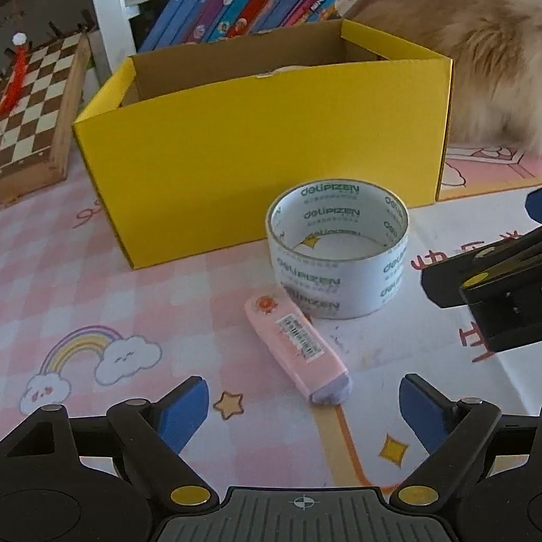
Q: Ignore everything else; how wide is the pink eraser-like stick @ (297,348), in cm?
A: The pink eraser-like stick @ (297,348): about 2.5 cm.
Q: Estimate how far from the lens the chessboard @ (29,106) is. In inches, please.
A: 14.7 in.
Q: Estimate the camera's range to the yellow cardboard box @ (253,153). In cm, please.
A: Roughly 22.2 cm.
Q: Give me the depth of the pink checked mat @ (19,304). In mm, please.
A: 248 mm or so.
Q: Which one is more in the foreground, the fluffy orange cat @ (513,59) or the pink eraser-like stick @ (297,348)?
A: Pretty sure it's the pink eraser-like stick.
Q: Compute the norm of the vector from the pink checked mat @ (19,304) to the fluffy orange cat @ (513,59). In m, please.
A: Close to 0.486 m.
